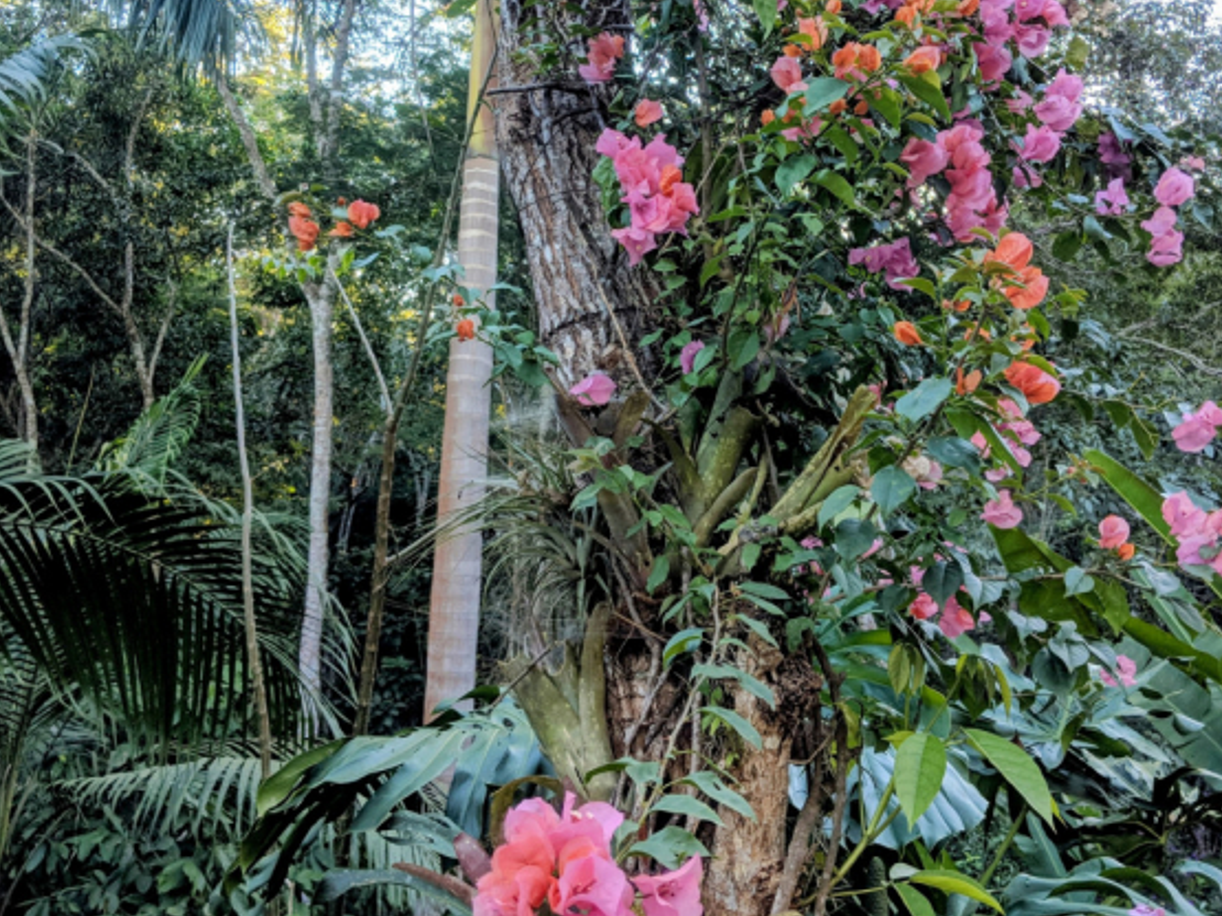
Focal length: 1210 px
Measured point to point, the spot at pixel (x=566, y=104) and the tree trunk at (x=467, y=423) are 2.62 m apart.
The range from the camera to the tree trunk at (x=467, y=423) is 4.82 m.
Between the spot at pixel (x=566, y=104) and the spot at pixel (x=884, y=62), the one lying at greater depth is the spot at pixel (x=566, y=104).
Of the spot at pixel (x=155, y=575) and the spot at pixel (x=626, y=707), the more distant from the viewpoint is the spot at pixel (x=155, y=575).
